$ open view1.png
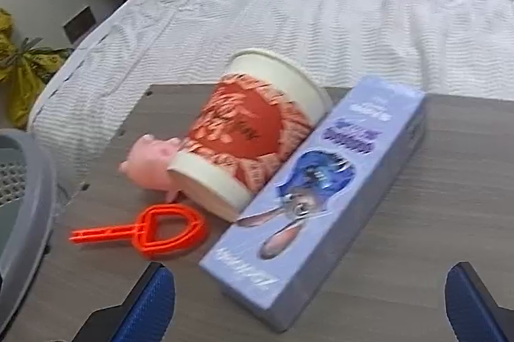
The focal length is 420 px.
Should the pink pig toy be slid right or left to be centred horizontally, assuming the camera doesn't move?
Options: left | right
right
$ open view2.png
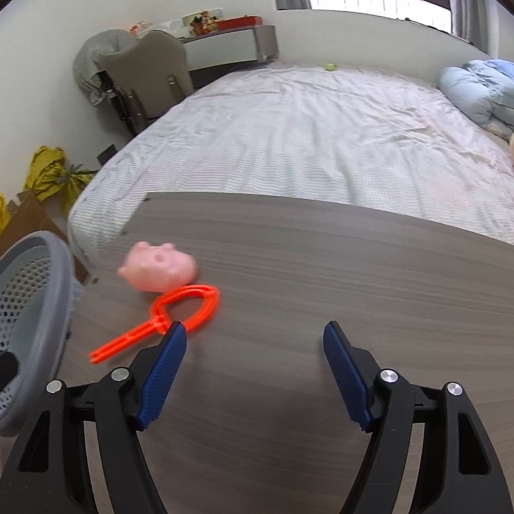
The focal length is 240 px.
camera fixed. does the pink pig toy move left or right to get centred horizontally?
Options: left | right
right
